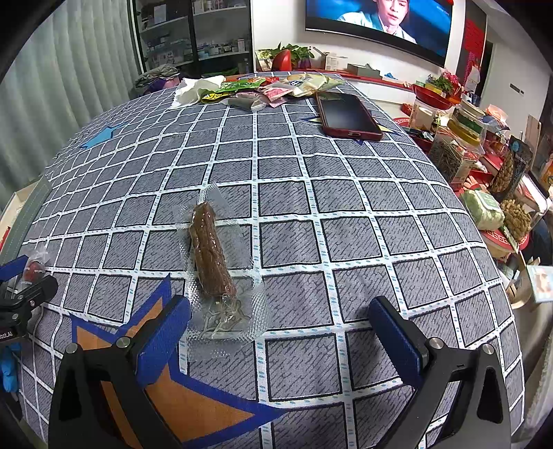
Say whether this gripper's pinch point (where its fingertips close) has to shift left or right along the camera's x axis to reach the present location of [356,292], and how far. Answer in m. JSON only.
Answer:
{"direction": "right", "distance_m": 0.044}

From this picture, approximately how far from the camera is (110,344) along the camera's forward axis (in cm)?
8.9

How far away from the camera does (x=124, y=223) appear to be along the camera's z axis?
0.145 metres

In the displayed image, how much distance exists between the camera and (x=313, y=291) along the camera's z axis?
0.378ft

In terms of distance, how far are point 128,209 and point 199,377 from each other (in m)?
0.150

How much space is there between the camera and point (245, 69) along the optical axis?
1356 mm

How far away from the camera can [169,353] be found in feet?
0.250

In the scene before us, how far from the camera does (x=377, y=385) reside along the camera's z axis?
0.082 meters

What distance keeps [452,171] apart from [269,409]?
0.623 meters

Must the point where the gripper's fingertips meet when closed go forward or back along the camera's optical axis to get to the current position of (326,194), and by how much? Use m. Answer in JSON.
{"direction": "forward", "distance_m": 0.029}

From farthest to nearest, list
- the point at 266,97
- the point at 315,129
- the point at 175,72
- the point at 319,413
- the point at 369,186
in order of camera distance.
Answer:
the point at 175,72, the point at 266,97, the point at 315,129, the point at 369,186, the point at 319,413

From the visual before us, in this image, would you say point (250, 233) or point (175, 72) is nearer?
point (250, 233)

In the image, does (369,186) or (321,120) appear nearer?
(369,186)

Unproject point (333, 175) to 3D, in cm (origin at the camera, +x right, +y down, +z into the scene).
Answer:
(4.7, -5.1, 17.1)

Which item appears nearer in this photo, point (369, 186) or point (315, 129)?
point (369, 186)

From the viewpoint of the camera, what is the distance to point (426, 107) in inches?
20.48

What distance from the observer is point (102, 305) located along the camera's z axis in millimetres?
104

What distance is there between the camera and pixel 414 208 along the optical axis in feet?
0.497

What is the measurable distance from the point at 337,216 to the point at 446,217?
0.106m

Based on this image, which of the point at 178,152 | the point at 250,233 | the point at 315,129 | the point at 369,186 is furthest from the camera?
the point at 315,129

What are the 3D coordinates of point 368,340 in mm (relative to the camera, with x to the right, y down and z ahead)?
(48, 56, 97)

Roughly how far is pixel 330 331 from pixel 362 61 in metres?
2.415

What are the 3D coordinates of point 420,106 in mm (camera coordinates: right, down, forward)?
(523, -479, 548)

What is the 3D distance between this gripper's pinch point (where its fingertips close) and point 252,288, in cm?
2.1

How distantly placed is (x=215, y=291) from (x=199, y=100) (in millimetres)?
355

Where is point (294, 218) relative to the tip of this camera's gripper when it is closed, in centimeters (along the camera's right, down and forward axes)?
(1.0, -4.9, 1.7)

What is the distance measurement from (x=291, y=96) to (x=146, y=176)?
0.848 ft
